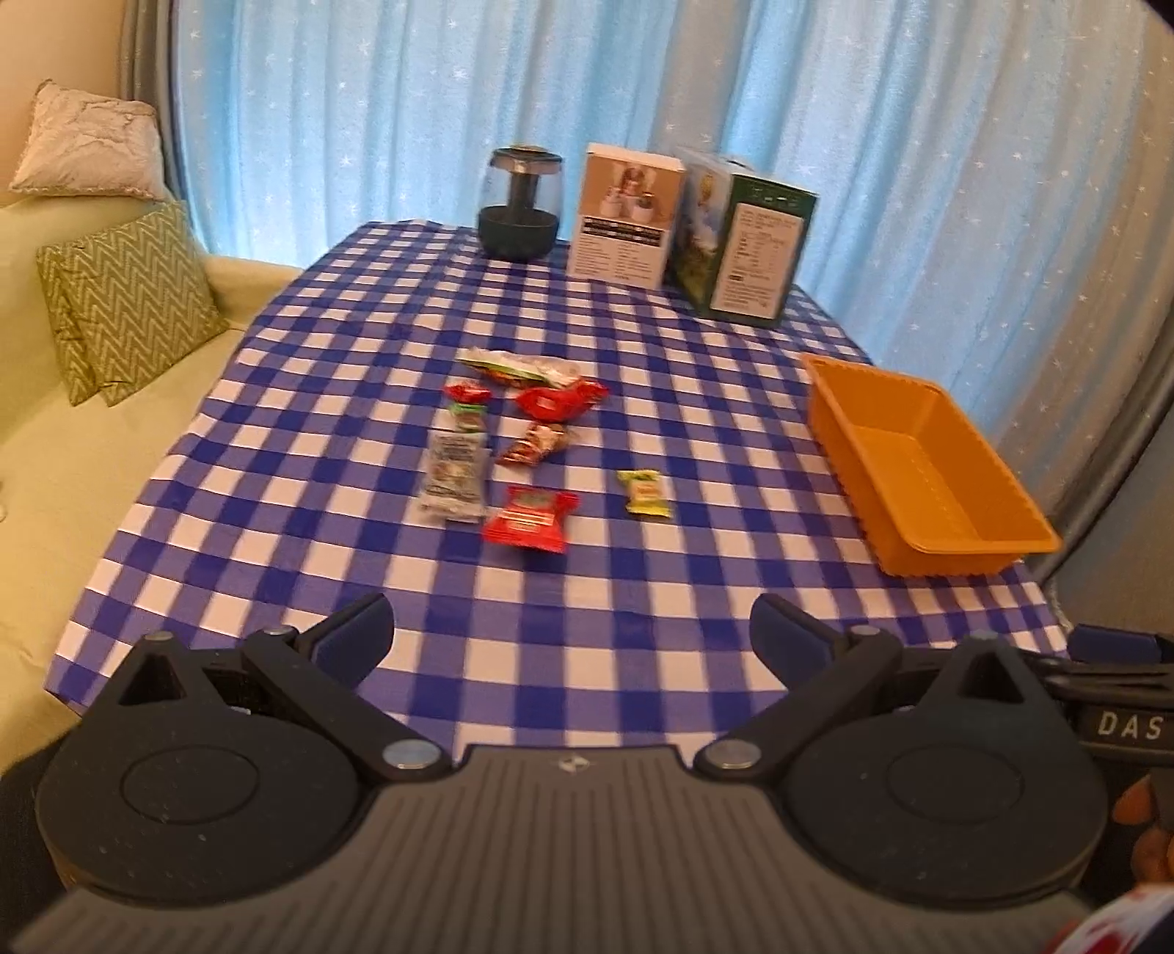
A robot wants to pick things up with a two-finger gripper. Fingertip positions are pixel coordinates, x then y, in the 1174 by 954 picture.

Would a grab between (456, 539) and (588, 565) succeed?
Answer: Yes

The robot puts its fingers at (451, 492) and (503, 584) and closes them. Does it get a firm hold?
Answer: No

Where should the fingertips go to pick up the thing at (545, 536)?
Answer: [[487, 509], [590, 525]]

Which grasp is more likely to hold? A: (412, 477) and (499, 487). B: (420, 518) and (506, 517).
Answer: A

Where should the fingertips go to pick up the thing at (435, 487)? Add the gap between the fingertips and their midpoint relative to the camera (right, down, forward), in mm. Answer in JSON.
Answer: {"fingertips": [[413, 479], [496, 482]], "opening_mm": 60, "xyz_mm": [-85, 12, 391]}

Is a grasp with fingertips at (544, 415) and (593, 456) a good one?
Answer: No

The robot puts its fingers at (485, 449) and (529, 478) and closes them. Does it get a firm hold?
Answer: No

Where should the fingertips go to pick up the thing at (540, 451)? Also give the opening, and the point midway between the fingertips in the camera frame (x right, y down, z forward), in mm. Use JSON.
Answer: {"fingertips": [[519, 432], [561, 459]], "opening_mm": 45, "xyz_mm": [-25, -14, 436]}

